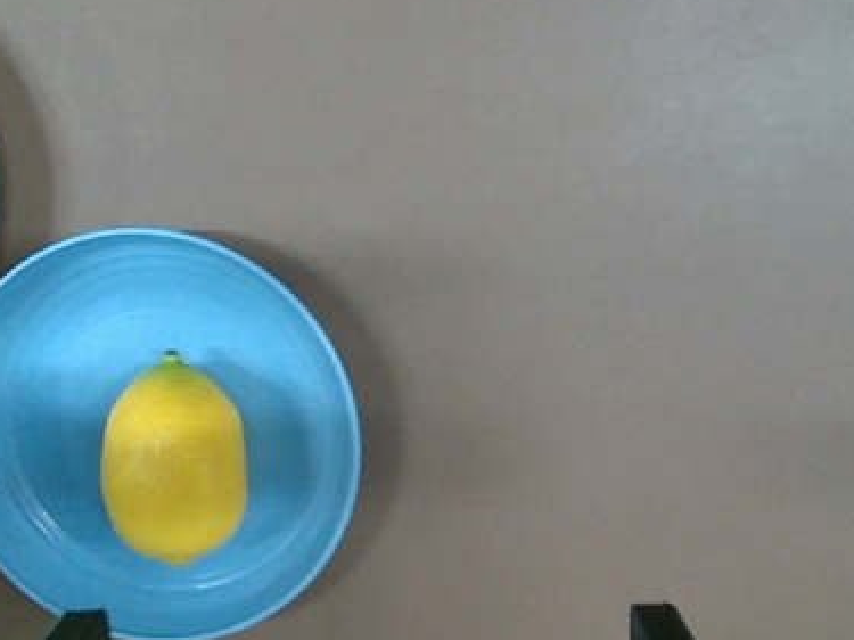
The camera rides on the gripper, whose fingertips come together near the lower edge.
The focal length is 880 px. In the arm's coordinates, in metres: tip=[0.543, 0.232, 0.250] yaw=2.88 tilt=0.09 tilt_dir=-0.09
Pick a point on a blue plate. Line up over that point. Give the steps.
Blue plate: pixel (89, 310)
Spot straight below the gripper: (452, 355)
Offset right in the image ≈ -0.166 m
Offset up in the image ≈ 0.024 m
Image right, in the arm's axes = (cos(yaw), sin(yaw)) = (cos(2.88), sin(2.88)) = (-0.966, 0.259)
Image up, in the arm's axes = (-sin(yaw), cos(yaw)) = (-0.259, -0.966)
Move = offset right × image right + offset up × image up = -0.166 × (-0.966, 0.259) + 0.024 × (-0.259, -0.966) = (0.154, -0.066) m
Goal = tip + move = (0.543, 0.232) + (0.154, -0.066) = (0.697, 0.166) m
Distance to move = √(0.154² + (-0.066)²) = 0.168 m
Lined up to begin with (within 0.02 m)? 0.168 ≥ 0.02, so no
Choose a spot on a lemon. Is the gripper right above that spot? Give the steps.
Lemon: pixel (176, 470)
Spot straight below the gripper: (452, 355)
Offset right in the image ≈ -0.110 m
Offset up in the image ≈ -0.035 m
Image right, in the arm's axes = (cos(yaw), sin(yaw)) = (cos(2.88), sin(2.88)) = (-0.966, 0.259)
Image up, in the arm's axes = (-sin(yaw), cos(yaw)) = (-0.259, -0.966)
Move = offset right × image right + offset up × image up = -0.110 × (-0.966, 0.259) + (-0.035) × (-0.259, -0.966) = (0.115, 0.005) m
Goal = tip + move = (0.543, 0.232) + (0.115, 0.005) = (0.658, 0.237) m
Distance to move = √(0.115² + 0.005²) = 0.115 m
Lined up (within 0.02 m)? 0.115 ≥ 0.02, so no
